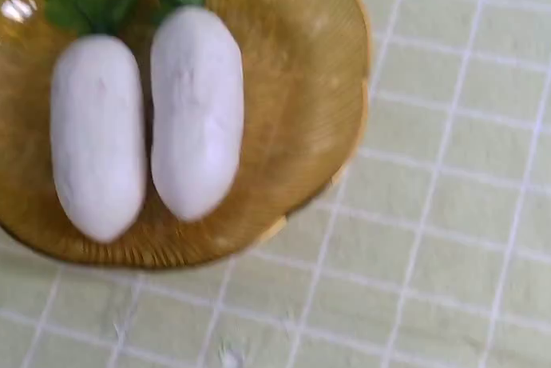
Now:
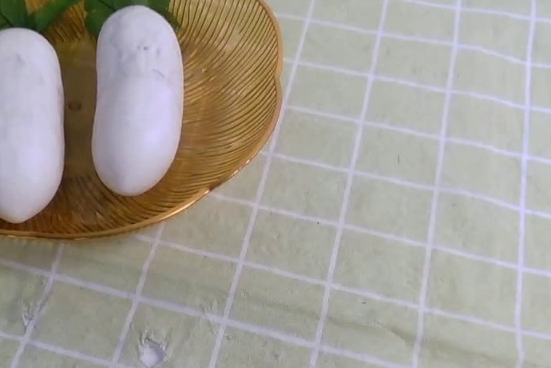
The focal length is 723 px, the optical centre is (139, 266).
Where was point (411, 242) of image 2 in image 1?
[491, 244]
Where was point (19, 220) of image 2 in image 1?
[106, 241]
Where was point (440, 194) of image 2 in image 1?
[527, 193]
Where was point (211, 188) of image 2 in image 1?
[289, 207]
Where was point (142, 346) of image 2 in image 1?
[223, 353]
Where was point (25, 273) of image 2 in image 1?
[114, 282]
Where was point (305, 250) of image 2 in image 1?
[381, 254]
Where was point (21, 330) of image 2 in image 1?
[113, 337]
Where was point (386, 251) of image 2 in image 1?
[462, 254]
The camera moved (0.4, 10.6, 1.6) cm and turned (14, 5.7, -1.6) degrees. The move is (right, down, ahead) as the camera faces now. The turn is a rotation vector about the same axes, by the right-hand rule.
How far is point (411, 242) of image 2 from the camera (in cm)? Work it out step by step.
Same point in image 1: (491, 244)
Lens distortion: small
With the camera's turn undone = (491, 244) rotated by (-14, -5.7, 1.6) degrees = (411, 429)
Disparity in y = 429 − 242 = 187 px
Pixels from centre = 429 − 266 = 163 px
Depth = (focal length × move down − pixels from centre × move ahead) ÷ disparity = (723 × 10.6 − 163 × 1.6) ÷ 187 = (7663.8 − 260.8) ÷ 187 = 7403 ÷ 187 = 39.6 cm
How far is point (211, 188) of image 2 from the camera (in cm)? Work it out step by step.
Same point in image 1: (289, 207)
Lens distortion: small
With the camera's turn undone = (289, 207) rotated by (-14, -5.7, 1.6) degrees = (215, 388)
Disparity in y = 388 − 188 = 200 px
Pixels from centre = 388 − 266 = 122 px
Depth = (focal length × move down − pixels from centre × move ahead) ÷ disparity = (723 × 10.6 − 122 × 1.6) ÷ 200 = (7663.8 − 195.2) ÷ 200 = 7468.6 ÷ 200 = 37.3 cm
